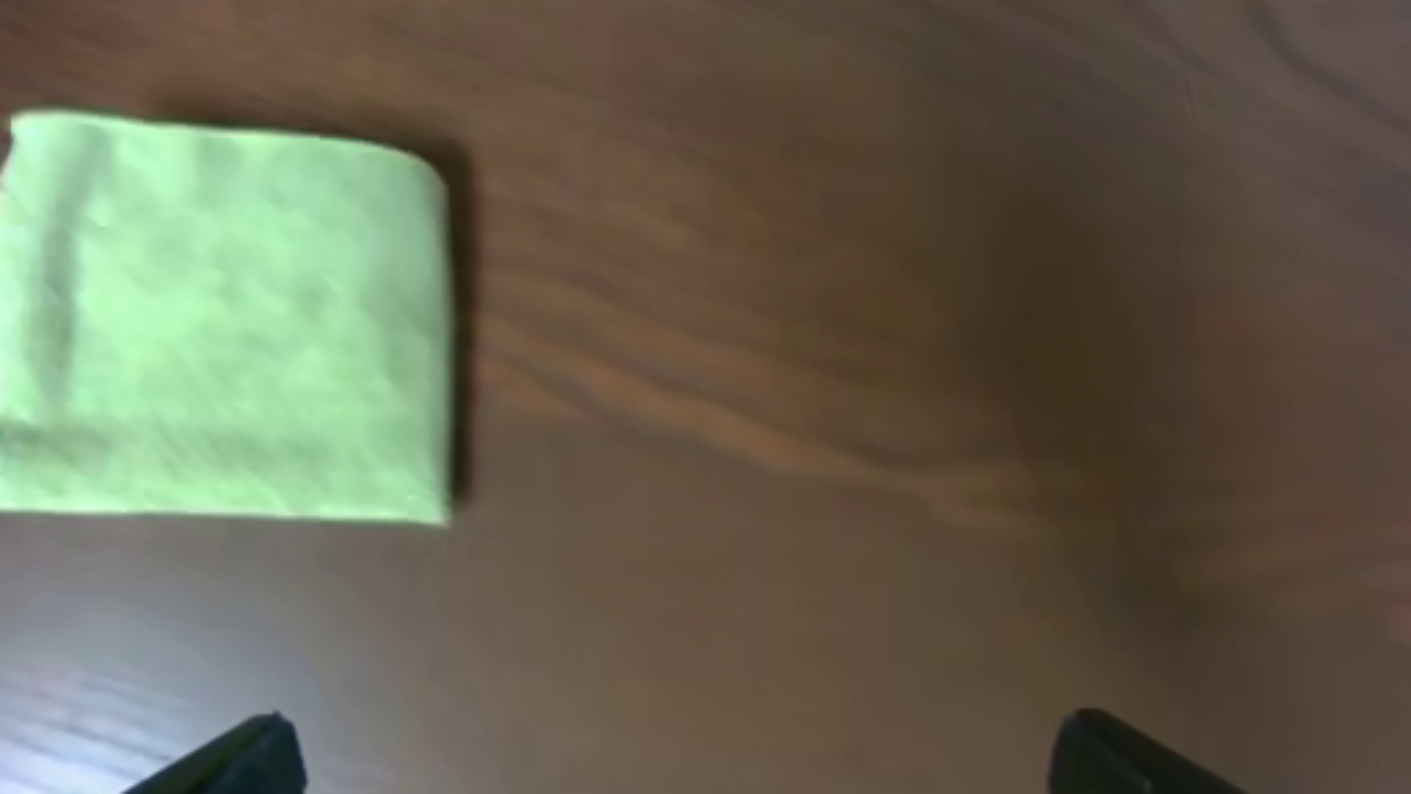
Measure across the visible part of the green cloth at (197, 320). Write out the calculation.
Actual size ~ 12.1 cm
Endpoints: (193, 510), (203, 130)
Size in the image = sqrt((203 - 193)**2 + (510 - 130)**2) = 380 px
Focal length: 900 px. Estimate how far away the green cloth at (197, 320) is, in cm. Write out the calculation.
Distance from the camera = focal length * actual size / size in the image = 900 * 12.1 / 380 = 28.7 cm
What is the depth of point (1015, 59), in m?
0.399
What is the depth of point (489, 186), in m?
0.351
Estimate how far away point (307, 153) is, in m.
0.290
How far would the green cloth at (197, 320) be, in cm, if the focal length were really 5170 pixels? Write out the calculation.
Distance from the camera = focal length * actual size / size in the image = 5170 * 12.1 / 380 = 164.6 cm
